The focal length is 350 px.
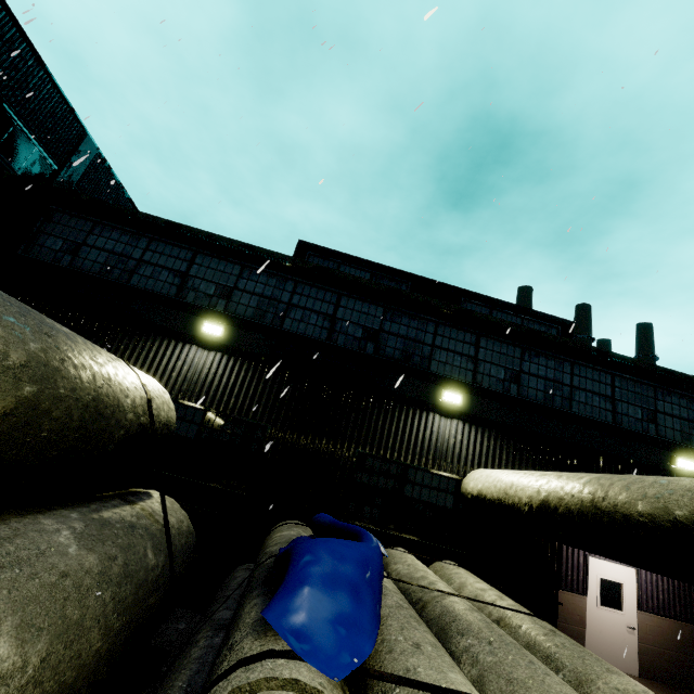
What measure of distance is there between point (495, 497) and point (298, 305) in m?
6.11

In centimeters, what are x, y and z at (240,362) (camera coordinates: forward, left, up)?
(814, 251, -37)

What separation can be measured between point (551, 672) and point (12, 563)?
4336mm

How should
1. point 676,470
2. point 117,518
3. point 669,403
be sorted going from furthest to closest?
point 669,403 > point 676,470 > point 117,518

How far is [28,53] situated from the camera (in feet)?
44.7

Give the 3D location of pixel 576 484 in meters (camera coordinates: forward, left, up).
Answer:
(4.87, -3.22, -1.93)

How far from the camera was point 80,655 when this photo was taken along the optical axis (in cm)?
256

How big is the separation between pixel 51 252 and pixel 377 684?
10722 millimetres

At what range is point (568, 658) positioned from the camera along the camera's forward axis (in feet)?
12.0

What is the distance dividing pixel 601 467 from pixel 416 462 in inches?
184

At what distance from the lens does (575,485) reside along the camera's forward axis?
16.0 feet

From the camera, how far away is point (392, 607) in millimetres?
3541

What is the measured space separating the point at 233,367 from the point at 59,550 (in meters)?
5.42

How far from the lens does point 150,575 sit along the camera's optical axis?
382 centimetres

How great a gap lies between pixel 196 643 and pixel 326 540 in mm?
2185

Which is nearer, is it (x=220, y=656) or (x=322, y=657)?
(x=322, y=657)

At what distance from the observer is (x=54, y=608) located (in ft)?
7.99

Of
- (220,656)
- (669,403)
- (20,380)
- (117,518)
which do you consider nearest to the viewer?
(220,656)

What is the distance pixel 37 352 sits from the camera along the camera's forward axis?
2.88 meters

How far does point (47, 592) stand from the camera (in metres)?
2.44

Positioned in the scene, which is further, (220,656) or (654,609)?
(654,609)

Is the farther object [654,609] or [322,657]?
[654,609]

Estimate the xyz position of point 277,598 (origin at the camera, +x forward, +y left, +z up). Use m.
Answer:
(2.55, 0.51, -1.84)
